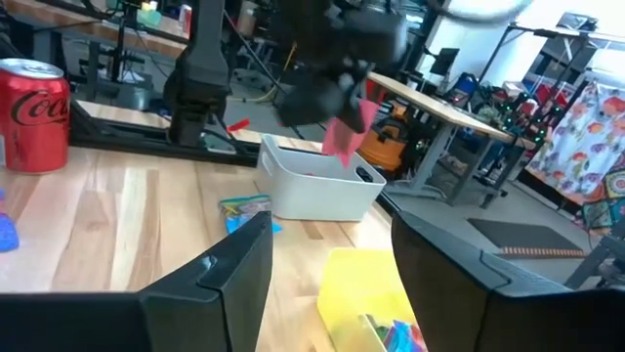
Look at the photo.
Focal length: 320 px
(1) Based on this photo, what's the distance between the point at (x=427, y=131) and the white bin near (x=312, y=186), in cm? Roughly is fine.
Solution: 299 cm.
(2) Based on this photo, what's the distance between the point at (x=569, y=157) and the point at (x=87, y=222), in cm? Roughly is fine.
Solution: 491 cm.
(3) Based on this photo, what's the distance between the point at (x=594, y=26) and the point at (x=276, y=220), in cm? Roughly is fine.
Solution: 500 cm.
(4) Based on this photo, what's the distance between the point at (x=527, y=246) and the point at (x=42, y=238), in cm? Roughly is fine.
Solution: 352 cm.
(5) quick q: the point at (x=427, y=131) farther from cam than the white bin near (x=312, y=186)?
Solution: Yes.
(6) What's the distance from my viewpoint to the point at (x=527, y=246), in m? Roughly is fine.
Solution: 2.93 m.
